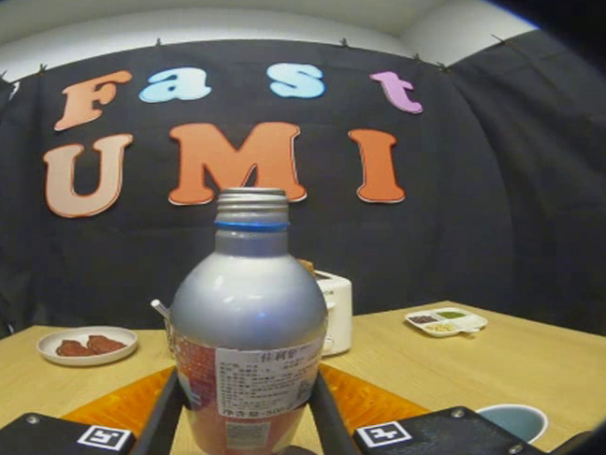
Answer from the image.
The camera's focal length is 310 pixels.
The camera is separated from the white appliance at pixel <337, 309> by 47 cm.
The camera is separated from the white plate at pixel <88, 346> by 43 cm.
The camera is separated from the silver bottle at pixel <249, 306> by 10 cm.
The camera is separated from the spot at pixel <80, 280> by 70 cm.
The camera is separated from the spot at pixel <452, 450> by 6 cm.
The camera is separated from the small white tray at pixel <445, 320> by 57 cm.
